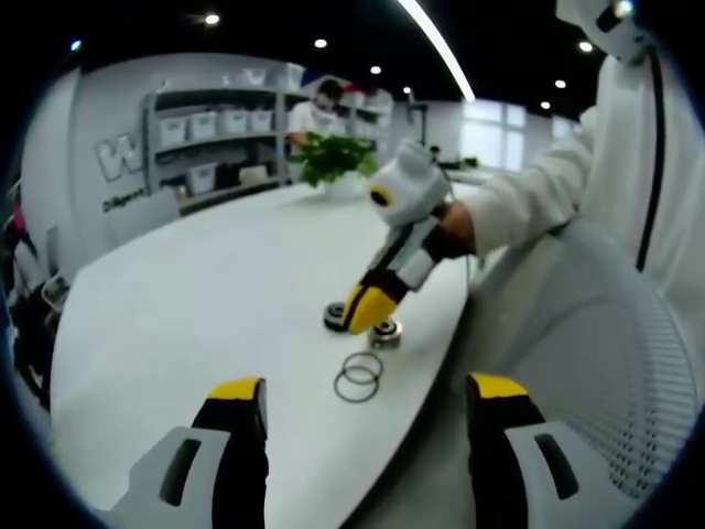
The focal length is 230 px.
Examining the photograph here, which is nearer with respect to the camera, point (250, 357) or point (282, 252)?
point (250, 357)

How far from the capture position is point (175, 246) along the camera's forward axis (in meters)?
0.56

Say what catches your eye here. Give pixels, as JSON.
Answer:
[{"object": "rubber rings", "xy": [357, 376]}]

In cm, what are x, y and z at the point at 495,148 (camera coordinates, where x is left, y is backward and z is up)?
(-281.9, -382.4, 255.3)

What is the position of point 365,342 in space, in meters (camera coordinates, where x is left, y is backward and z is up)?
(-0.006, -0.274, -0.087)

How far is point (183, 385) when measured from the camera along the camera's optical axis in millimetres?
188

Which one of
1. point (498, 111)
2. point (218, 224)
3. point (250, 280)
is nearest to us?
point (250, 280)

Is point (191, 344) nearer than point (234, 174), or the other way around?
point (191, 344)

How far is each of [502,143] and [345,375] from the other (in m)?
5.34

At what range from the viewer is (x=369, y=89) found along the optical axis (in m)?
3.42

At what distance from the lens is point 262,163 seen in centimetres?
269.8

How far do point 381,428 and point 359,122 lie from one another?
4190 millimetres

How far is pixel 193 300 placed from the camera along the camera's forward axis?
1.087ft

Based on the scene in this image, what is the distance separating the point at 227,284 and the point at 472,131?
536.4 centimetres

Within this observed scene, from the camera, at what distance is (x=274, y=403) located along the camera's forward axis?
193 mm

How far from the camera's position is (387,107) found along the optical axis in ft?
12.59

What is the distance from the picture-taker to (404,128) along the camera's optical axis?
4.59 m

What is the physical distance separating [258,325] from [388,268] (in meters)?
0.20
